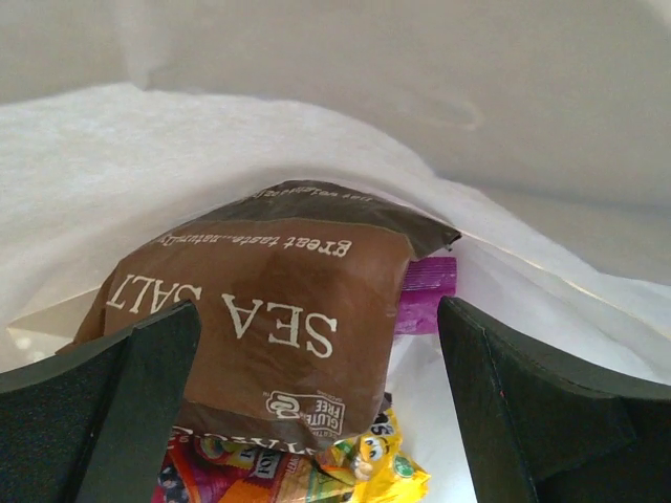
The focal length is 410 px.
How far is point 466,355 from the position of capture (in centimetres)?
12.2

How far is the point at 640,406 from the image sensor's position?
0.173 ft

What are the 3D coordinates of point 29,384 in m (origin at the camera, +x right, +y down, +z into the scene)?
(-0.055, 0.023, 0.073)

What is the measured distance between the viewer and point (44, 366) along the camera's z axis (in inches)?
3.37

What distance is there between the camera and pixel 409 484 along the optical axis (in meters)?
0.251

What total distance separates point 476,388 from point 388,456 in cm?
16.9

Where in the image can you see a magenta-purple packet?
[427,293]

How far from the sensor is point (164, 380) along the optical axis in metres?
0.116

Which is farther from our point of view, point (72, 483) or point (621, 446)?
point (72, 483)

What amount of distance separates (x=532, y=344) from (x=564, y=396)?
30 millimetres

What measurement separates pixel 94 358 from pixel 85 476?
0.075 feet

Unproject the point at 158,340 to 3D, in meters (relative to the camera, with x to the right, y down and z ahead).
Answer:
(-0.050, 0.023, 0.114)

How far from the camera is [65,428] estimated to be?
0.245 ft

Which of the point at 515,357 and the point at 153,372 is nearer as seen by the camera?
the point at 515,357

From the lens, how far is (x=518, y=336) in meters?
0.103

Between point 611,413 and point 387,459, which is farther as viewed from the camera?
point 387,459

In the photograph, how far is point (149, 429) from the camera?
0.108m

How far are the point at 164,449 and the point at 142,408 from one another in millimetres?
22
